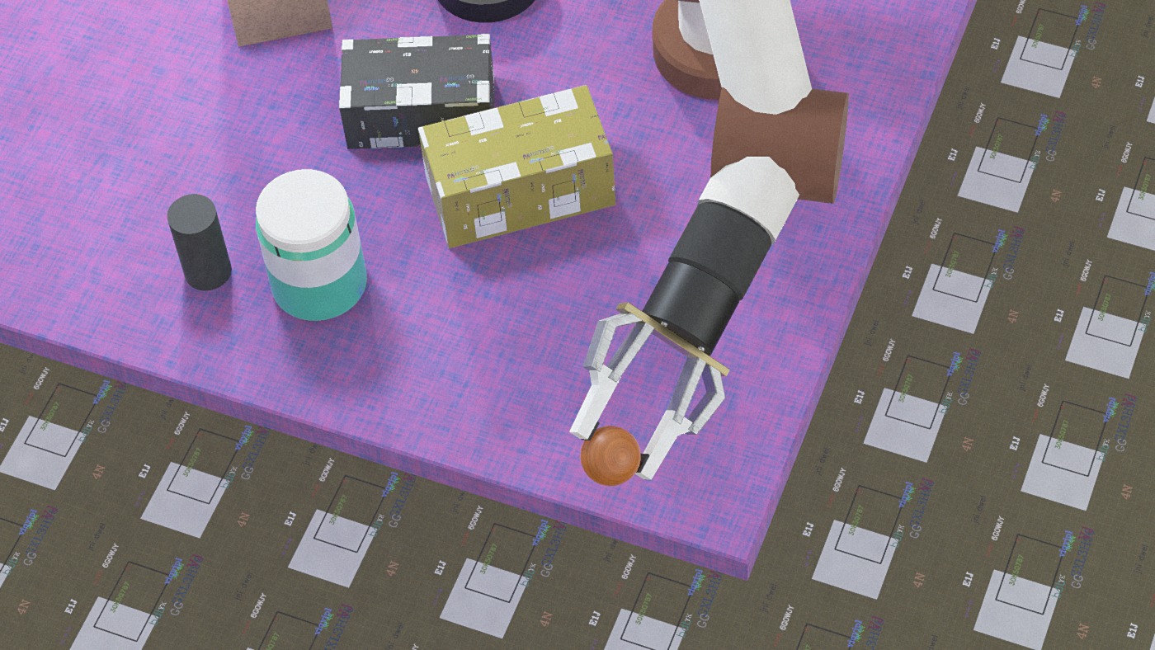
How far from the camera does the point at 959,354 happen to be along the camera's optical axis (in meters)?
2.983

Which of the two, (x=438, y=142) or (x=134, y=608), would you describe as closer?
(x=438, y=142)

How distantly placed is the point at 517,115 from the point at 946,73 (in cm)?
37.9

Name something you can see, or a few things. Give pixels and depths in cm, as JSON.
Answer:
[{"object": "jar", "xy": [310, 245], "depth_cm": 199.5}, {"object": "cylinder", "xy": [199, 242], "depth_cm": 204.7}]

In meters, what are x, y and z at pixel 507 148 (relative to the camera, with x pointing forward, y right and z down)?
(2.079, -0.055, -0.139)

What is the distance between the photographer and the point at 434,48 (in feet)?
7.071

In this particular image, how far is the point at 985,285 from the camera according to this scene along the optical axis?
3032 millimetres

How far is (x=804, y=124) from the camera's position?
6.178 feet

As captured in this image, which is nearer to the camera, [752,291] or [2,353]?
[752,291]

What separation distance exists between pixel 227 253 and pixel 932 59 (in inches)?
23.78

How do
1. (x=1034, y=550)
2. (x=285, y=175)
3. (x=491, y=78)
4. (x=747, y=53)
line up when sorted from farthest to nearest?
(x=1034, y=550) → (x=491, y=78) → (x=285, y=175) → (x=747, y=53)

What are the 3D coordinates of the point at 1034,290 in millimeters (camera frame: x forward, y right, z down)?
(3025, 523, -39)

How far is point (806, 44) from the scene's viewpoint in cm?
221.2

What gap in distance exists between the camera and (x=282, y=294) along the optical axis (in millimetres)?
2058

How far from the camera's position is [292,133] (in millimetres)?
2185

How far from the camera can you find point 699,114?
217.6 centimetres

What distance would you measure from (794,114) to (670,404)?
0.739 ft

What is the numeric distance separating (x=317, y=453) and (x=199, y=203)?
0.929 metres
